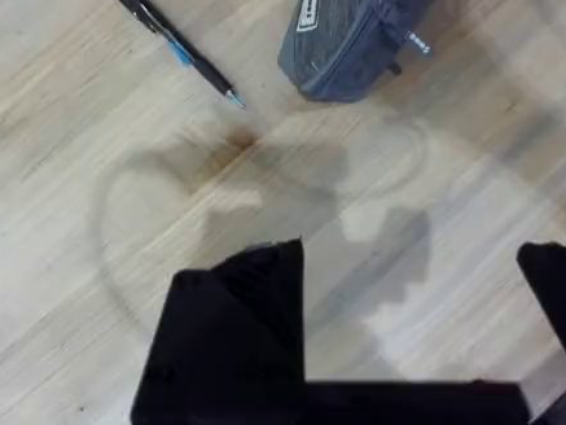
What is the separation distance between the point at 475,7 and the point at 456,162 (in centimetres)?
13.7

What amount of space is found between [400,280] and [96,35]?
32.0 cm

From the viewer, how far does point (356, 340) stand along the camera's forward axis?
0.407 m

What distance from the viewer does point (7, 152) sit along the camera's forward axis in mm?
375

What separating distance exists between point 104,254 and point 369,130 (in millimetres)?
241

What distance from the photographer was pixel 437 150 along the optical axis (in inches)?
16.07

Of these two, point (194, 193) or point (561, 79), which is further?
point (561, 79)

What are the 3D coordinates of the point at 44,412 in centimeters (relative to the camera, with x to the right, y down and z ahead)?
(-18.9, 16.0, 38.3)

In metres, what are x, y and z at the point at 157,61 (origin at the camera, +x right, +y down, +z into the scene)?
(-0.100, -0.121, 0.384)

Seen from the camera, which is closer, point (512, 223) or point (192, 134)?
point (192, 134)

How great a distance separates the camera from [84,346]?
0.385 metres

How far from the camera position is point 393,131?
404mm

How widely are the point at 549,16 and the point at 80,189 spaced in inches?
16.94

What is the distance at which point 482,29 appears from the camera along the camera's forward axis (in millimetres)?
409

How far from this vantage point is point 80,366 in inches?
15.16

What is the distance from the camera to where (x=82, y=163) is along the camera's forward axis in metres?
0.381

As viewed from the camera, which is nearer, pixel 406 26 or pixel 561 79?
pixel 406 26
